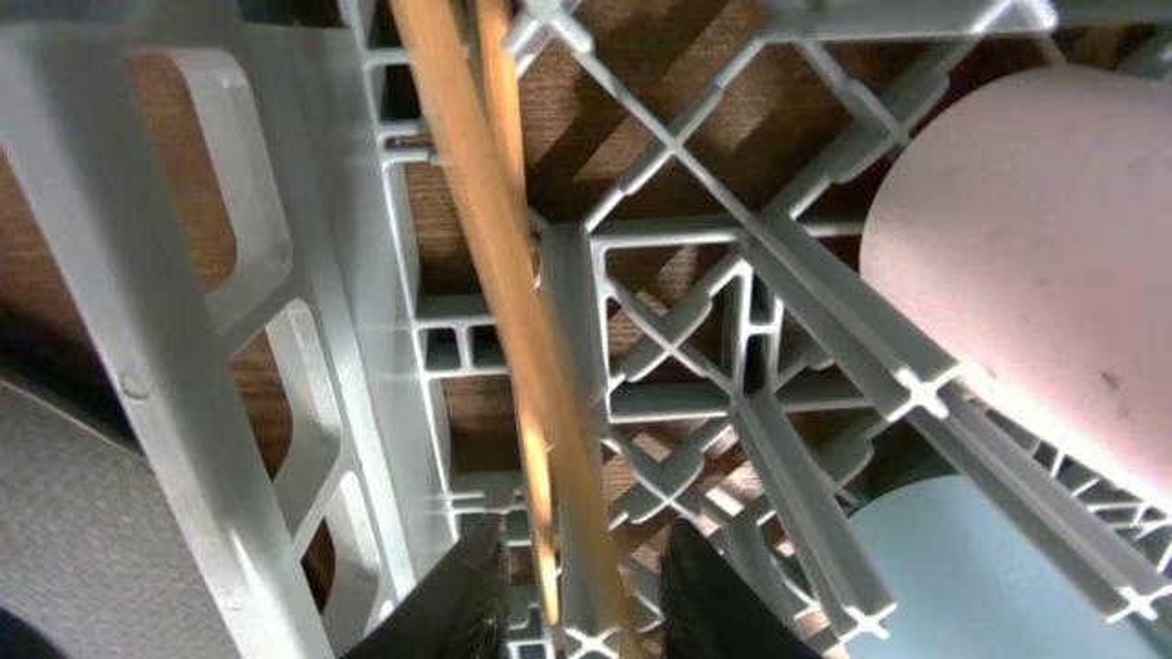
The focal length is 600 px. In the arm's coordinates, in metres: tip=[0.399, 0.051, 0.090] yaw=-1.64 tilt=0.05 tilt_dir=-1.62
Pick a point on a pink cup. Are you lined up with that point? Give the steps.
Pink cup: at (1044, 238)
Spot straight below the gripper: (567, 318)
Error right in the image ~ 0.081 m
Error up in the image ~ 0.044 m
Image right, in the arm's axes = (cos(yaw), sin(yaw)) = (cos(-1.64), sin(-1.64)) = (-0.069, -0.998)
Image up, in the arm's axes = (-sin(yaw), cos(yaw)) = (0.998, -0.069)
Move = error right * image right + error up * image up = 0.081 * (-0.069, -0.998) + 0.044 * (0.998, -0.069) = (0.038, -0.084) m
New position = tip + move = (0.399, 0.051) + (0.038, -0.084) = (0.437, -0.033) m
Distance to move = sqrt(0.038**2 + (-0.084)**2) = 0.092 m
Lined up (within 0.02 m)? 0.092 >= 0.02, so no
